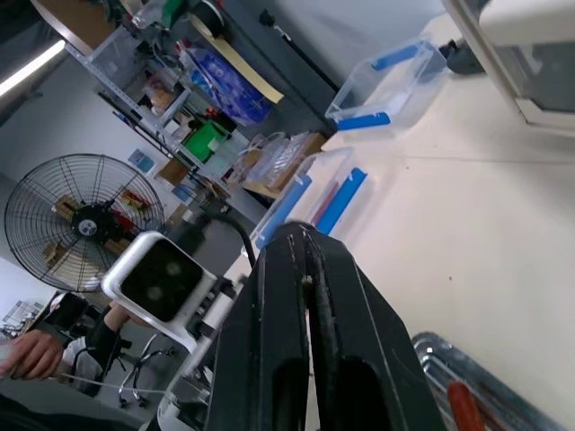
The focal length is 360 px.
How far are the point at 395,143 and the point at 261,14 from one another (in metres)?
0.536

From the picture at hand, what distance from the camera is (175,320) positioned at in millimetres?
215

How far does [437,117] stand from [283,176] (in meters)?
0.732

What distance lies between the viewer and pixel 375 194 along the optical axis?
0.505 metres

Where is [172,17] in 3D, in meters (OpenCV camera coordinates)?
(-0.344, -0.625, 1.102)

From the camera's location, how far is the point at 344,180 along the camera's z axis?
482 millimetres

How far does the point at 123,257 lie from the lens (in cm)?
20.9

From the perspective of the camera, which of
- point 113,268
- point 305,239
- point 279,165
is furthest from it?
point 279,165

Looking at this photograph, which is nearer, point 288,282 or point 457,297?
point 288,282

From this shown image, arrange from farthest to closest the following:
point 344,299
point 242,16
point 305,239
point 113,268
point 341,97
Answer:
point 242,16 > point 341,97 > point 113,268 > point 305,239 > point 344,299

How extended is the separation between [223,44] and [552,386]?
116.8 cm

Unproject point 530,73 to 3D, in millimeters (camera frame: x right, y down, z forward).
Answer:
(194, -111, 270)

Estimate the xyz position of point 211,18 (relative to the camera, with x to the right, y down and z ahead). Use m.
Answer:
(-0.206, -0.584, 1.035)

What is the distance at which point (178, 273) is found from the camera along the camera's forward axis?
216 millimetres

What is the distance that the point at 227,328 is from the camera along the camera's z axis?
0.064 metres

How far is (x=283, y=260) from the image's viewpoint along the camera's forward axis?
7.5 centimetres

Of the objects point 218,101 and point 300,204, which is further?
point 218,101

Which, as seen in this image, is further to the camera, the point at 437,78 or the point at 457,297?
the point at 437,78

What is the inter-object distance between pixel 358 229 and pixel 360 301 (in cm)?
43.2

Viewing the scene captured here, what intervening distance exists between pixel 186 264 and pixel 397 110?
0.432m

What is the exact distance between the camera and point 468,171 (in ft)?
1.252

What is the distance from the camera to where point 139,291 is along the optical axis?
204 mm

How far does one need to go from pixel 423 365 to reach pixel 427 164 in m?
0.267
